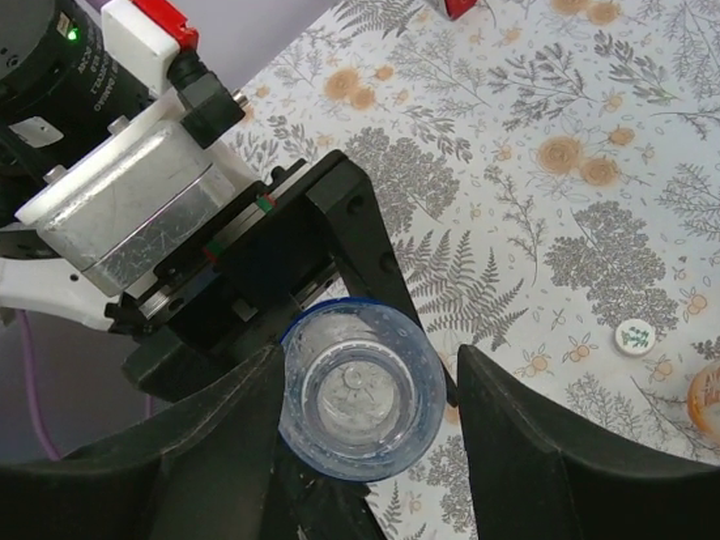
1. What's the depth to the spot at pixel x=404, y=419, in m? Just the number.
0.158
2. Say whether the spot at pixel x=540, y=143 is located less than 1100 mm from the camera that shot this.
Yes.
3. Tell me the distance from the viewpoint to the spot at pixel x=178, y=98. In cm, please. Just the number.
13.1
